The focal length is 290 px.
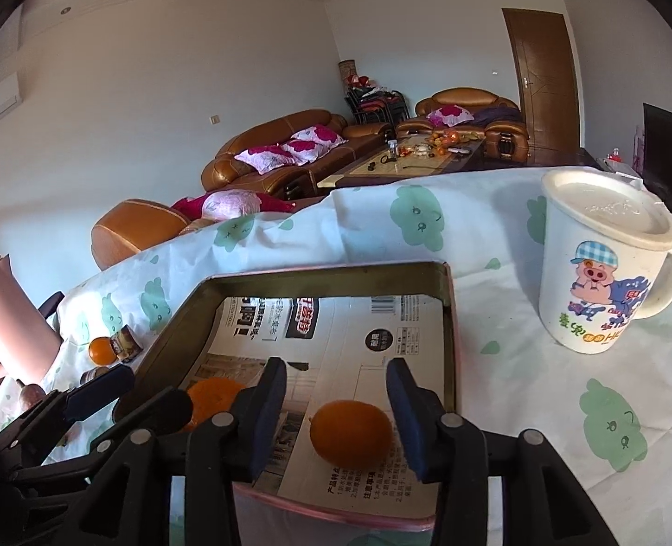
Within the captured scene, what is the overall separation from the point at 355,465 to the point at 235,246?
0.21 meters

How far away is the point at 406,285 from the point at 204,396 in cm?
15.0

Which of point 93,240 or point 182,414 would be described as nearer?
point 182,414

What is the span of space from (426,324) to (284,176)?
2040 millimetres

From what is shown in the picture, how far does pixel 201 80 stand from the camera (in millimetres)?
2118

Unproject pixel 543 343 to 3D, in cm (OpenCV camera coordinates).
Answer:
(13.9, 4.4, 14.9)

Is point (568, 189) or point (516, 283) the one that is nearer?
point (568, 189)

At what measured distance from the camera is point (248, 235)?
25.9 centimetres

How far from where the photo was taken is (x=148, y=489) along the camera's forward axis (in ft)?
0.14

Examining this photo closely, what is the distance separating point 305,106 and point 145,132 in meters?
2.12

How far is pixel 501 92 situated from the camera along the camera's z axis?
2.78m

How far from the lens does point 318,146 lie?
8.383ft

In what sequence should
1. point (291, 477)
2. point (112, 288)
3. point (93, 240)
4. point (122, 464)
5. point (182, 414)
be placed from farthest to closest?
point (93, 240)
point (112, 288)
point (291, 477)
point (182, 414)
point (122, 464)

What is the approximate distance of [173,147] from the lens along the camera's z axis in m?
2.10

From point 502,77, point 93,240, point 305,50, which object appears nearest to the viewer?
point 93,240

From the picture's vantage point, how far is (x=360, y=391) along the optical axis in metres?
0.16

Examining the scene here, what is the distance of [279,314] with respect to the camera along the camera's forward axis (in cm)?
22.9

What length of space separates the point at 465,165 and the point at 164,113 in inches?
97.11

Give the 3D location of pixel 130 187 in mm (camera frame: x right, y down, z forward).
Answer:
(-1700, -746, 1837)

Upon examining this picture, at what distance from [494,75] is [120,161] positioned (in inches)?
170.75

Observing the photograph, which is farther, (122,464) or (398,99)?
(398,99)

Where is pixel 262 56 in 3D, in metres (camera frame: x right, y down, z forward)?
(-0.859, -2.592, 2.587)

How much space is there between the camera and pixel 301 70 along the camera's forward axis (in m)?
3.10
